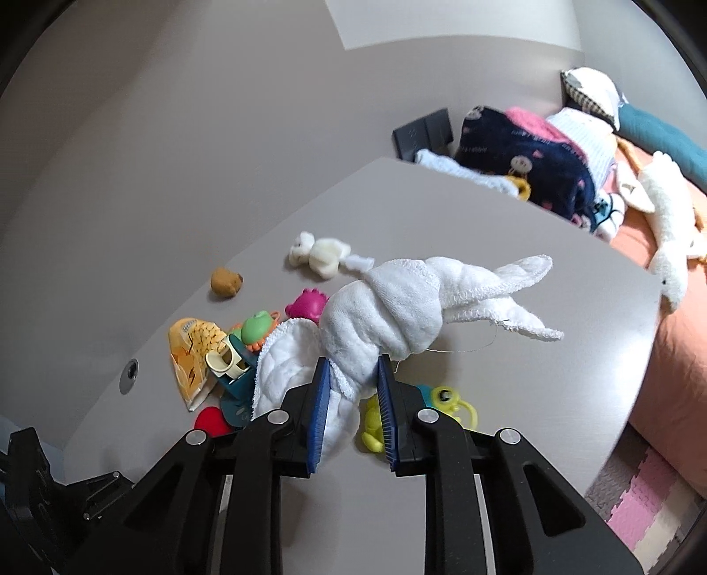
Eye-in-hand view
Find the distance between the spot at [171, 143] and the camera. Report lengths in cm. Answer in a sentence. The estimated depth of the spot at [171, 143] from the camera is 24.5 centimeters.
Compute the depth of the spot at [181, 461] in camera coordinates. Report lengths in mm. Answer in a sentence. The spot at [181, 461] has a depth from the camera of 54 millimeters.
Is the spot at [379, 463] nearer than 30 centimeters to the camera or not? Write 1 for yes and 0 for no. 1
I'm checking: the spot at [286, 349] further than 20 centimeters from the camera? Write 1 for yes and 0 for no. 0
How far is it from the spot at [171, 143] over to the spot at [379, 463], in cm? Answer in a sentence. The direct distance between the spot at [171, 143] and the spot at [379, 463] works out to 40.8 centimeters.
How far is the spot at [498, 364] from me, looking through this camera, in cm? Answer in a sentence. From the lens, the spot at [498, 364] is about 18.6 centimeters away.
